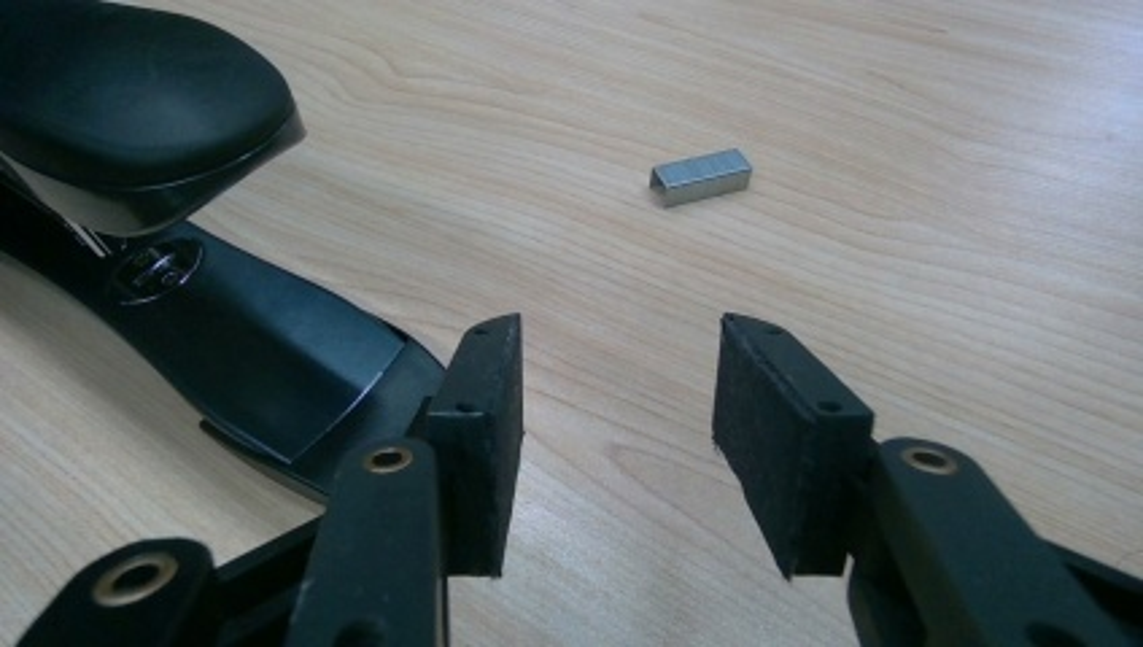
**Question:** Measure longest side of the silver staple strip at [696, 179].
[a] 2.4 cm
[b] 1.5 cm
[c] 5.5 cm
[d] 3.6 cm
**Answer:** [d] 3.6 cm

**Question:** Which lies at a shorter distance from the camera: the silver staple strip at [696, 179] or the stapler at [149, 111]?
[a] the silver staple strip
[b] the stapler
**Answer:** [b] the stapler

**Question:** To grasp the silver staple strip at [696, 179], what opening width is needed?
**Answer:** 1.6 cm

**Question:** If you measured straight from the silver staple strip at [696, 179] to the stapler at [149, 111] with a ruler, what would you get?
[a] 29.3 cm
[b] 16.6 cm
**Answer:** [b] 16.6 cm

